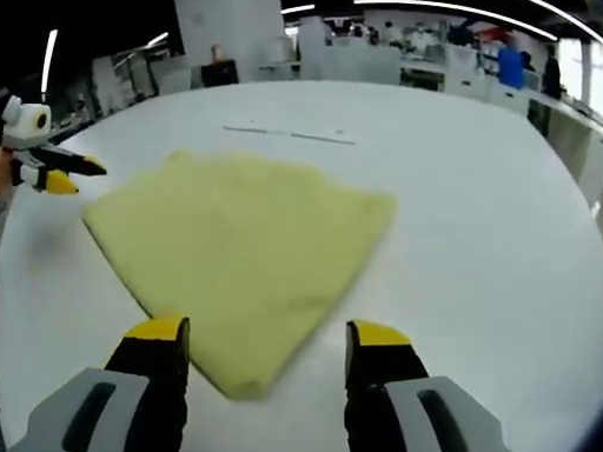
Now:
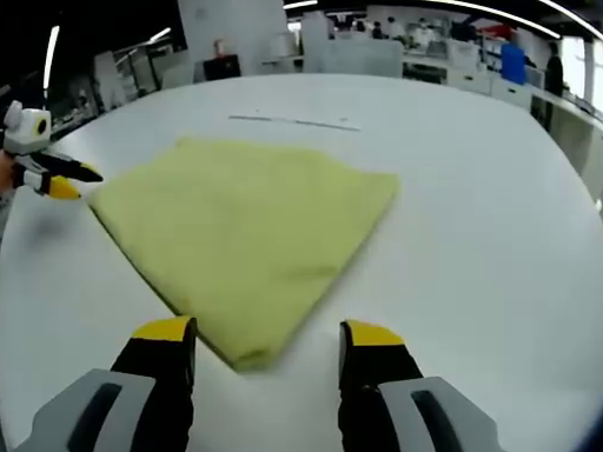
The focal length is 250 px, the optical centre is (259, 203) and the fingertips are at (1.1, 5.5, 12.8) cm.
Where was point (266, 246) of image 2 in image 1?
[259, 273]
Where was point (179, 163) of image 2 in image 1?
[173, 178]
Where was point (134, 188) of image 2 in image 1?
[128, 203]
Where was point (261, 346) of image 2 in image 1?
[254, 377]
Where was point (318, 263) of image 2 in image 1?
[312, 292]
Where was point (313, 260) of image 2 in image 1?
[307, 289]
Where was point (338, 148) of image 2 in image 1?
[334, 164]
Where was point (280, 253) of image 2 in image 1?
[273, 281]
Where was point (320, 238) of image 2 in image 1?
[314, 265]
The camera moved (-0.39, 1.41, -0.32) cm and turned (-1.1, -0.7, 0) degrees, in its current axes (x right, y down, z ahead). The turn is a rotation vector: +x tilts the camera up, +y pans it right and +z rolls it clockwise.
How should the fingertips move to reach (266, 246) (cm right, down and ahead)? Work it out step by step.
Match in image 1: (259, 273)
Lens distortion: small
With the camera's turn undone = (259, 273) rotated by (1.1, 0.7, 0) degrees = (262, 268)
Shift in y = 268 − 246 = 22 px
Pixels from centre = 268 − 203 = 65 px
Depth = (focal length × move down − pixels from centre × move ahead) ÷ shift = (250 × 1.41 − 65 × (-0.32)) ÷ 22 = (352.5 − (-20.8)) ÷ 22 = 373.3 ÷ 22 = 17.0 cm
Right of the camera = (x − centre x) × depth ÷ focal length = (266 − 259) × 17.0 ÷ 250 = 0.5 cm
Down from the camera = (y − centre y) × depth ÷ focal length = (246 − 203) × 17.0 ÷ 250 = 2.9 cm
Offset = (right, down, depth) − fingertips = (0.5, 2.9, 17.0) − (1.1, 5.5, 12.8) = (-0.6, -2.6, 4.2) cm
Between the fingers? no
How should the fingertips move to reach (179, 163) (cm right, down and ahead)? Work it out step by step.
Match in image 1: (173, 178)
Lens distortion: small
With the camera's turn undone = (173, 178) rotated by (1.1, 0.7, 0) degrees = (176, 173)
Shift in y = 173 − 163 = 10 px
Pixels from centre = 173 − 203 = -30 px
Depth = (focal length × move down − pixels from centre × move ahead) ÷ shift = (250 × 1.41 − (-30) × (-0.32)) ÷ 10 = (352.5 − 9.6) ÷ 10 = 342.9 ÷ 10 = 34.3 cm
Right of the camera ≈ -11.4 cm
Down from the camera ≈ -5.8 cm
Offset = (right, down, depth) − fingertips = (-11.4, -5.8, 34.3) − (1.1, 5.5, 12.8) = (-12.5, -11.3, 21.5) cm
Between the fingers? no
